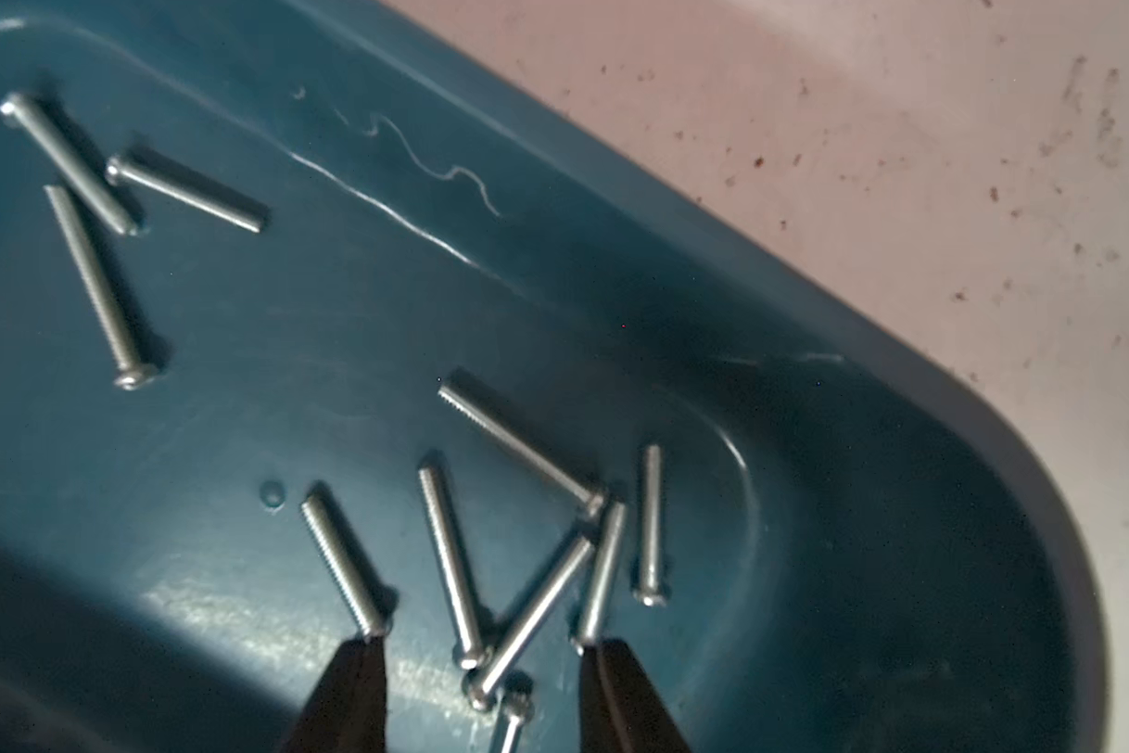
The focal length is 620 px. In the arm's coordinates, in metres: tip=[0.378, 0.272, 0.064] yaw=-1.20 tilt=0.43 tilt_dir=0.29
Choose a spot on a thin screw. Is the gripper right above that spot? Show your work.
Thin screw: pixel (133, 372)
Going straight down, the gripper lands at: (500, 551)
Error right in the image: about -0.082 m
Error up in the image: about 0.038 m
Image right, in the arm's axes = (cos(yaw), sin(yaw)) = (cos(-1.20), sin(-1.20)) = (0.362, -0.932)
Image up, in the arm's axes = (-sin(yaw), cos(yaw)) = (0.932, 0.362)
Move = error right * image right + error up * image up = -0.082 * (0.362, -0.932) + 0.038 * (0.932, 0.362) = (0.006, 0.090) m
New position = tip + move = (0.378, 0.272) + (0.006, 0.090) = (0.384, 0.362) m
Distance to move = sqrt(0.006^2 + 0.090^2) = 0.090 m
Lined up (within 0.02 m)? 0.090 >= 0.02, so no
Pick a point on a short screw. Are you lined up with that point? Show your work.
Short screw: pixel (120, 171)
Going straight down, the gripper lands at: (500, 551)
Error right in the image: about -0.082 m
Error up in the image: about 0.078 m
Image right, in the arm's axes = (cos(yaw), sin(yaw)) = (cos(-1.20), sin(-1.20)) = (0.362, -0.932)
Image up, in the arm's axes = (-sin(yaw), cos(yaw)) = (0.932, 0.362)
Move = error right * image right + error up * image up = -0.082 * (0.362, -0.932) + 0.078 * (0.932, 0.362) = (0.043, 0.105) m
New position = tip + move = (0.378, 0.272) + (0.043, 0.105) = (0.421, 0.377) m
Distance to move = sqrt(0.043^2 + 0.105^2) = 0.113 m
Lined up (within 0.02 m)? 0.113 >= 0.02, so no
